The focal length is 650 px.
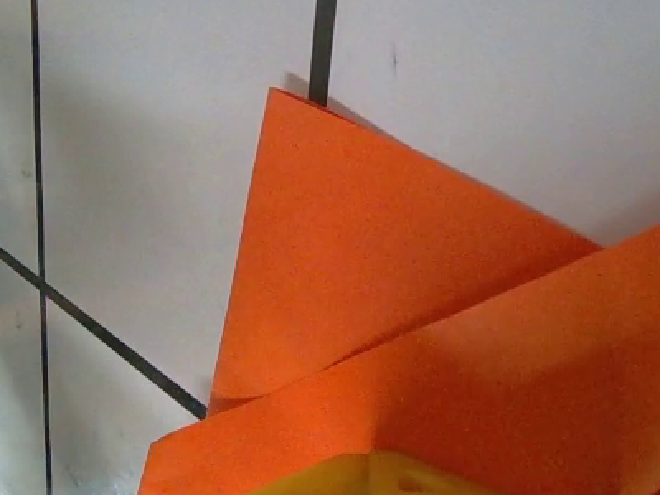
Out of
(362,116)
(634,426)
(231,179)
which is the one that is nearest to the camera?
(634,426)

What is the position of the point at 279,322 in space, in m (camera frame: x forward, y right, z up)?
(0.102, -0.008, -0.012)

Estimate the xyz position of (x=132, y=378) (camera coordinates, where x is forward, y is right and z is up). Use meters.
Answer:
(0.147, -0.044, -0.029)

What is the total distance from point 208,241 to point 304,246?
0.093 ft

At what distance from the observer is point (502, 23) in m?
0.071

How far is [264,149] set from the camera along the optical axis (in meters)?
0.099

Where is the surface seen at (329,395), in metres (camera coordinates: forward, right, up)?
(0.094, 0.000, -0.021)

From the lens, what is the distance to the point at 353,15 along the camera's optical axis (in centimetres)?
8.6

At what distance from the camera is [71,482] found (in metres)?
0.184

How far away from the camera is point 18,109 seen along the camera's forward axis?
172 mm

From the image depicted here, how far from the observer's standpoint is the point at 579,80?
0.215 feet

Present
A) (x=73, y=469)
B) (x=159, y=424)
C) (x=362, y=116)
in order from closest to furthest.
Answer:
(x=362, y=116) → (x=159, y=424) → (x=73, y=469)

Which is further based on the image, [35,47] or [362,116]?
[35,47]

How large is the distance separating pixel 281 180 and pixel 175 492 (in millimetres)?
65

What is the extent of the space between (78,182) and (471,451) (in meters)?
0.113

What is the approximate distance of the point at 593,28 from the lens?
6.4cm

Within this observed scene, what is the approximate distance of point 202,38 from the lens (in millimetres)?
110

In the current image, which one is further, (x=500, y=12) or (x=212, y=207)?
(x=212, y=207)

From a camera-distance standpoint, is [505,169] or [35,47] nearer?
[505,169]

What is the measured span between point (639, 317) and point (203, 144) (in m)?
0.078

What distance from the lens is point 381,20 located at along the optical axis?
0.083 m

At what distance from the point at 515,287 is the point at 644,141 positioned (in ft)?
0.068

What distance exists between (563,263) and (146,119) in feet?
0.289
